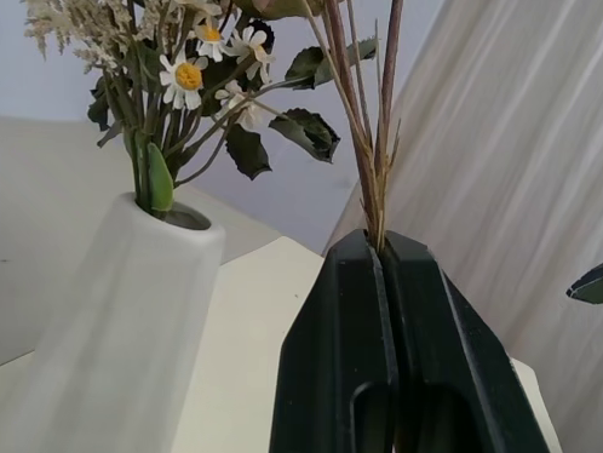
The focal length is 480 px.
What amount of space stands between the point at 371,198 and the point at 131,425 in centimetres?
14.5

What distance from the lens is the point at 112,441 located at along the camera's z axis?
0.598 feet

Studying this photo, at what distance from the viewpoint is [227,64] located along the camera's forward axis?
0.568ft

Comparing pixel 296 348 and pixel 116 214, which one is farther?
pixel 116 214

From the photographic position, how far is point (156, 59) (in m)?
0.16

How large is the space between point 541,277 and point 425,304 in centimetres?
146.8

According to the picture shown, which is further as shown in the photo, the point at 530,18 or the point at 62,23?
the point at 530,18

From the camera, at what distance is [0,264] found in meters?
0.37

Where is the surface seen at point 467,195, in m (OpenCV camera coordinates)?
(0.502, -0.092, 1.402)

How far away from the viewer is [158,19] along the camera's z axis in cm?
15.9

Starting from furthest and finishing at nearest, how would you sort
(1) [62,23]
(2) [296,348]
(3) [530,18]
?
(3) [530,18]
(1) [62,23]
(2) [296,348]

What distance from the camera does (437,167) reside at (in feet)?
4.68

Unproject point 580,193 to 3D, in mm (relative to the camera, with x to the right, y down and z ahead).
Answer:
(785, -93, 1282)

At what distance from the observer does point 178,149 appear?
0.581 ft

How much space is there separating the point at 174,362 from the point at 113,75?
0.11 meters

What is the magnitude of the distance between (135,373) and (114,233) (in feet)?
0.17

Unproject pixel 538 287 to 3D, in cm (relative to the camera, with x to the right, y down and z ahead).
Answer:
(70.0, 18.2, 136.5)

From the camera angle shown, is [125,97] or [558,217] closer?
[125,97]

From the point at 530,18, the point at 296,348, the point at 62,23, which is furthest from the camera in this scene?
the point at 530,18

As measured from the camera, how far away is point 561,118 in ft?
4.18

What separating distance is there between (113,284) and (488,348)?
0.14 meters

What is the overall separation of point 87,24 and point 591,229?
1434mm

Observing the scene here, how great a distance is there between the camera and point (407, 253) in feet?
0.26
